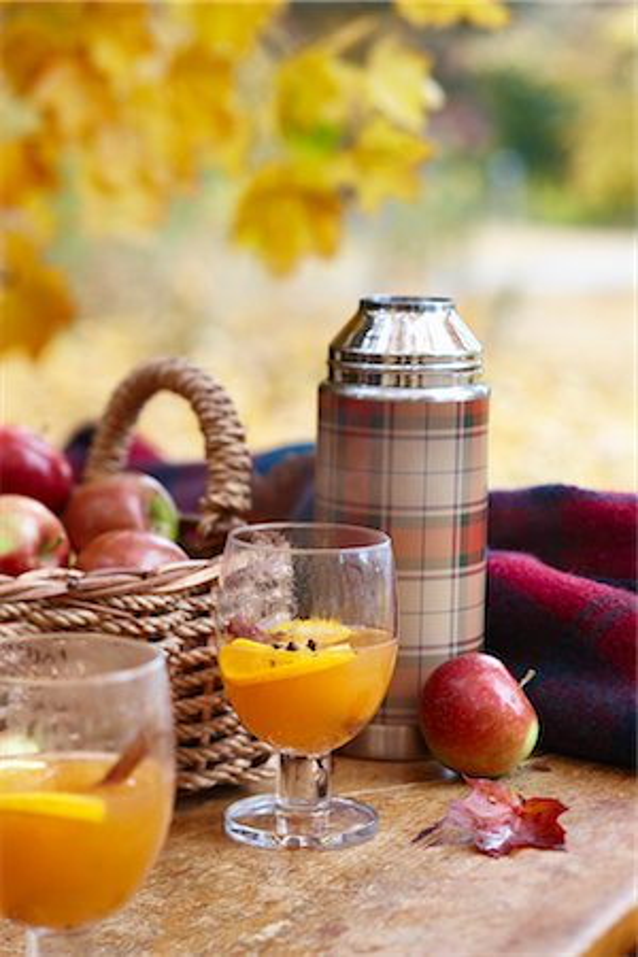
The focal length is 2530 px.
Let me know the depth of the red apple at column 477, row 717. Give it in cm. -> Close to 131.1cm.
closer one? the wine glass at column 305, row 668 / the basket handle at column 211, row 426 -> The nearer one is the wine glass.
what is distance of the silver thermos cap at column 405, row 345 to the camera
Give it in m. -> The depth is 1.338m.
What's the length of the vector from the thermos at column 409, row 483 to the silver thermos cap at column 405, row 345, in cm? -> ~7.4cm
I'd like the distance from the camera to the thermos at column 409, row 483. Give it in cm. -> Estimated at 134.9cm.
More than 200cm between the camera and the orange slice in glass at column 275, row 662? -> No.
